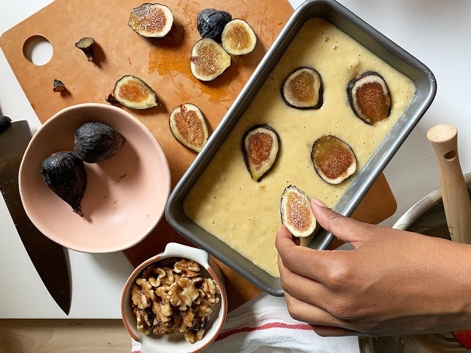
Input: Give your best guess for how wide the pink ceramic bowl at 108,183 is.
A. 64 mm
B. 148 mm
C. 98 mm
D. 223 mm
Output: B
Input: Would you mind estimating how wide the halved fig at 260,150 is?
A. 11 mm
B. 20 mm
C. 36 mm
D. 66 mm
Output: C
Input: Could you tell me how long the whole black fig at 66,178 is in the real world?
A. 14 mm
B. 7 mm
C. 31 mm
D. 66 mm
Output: D
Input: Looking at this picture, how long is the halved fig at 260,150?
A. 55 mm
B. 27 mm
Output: A
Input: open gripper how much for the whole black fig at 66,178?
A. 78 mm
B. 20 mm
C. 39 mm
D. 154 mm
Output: C
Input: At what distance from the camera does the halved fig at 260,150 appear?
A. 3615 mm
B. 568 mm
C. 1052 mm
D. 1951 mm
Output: B
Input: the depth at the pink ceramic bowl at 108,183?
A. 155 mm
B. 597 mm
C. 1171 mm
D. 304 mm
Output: B
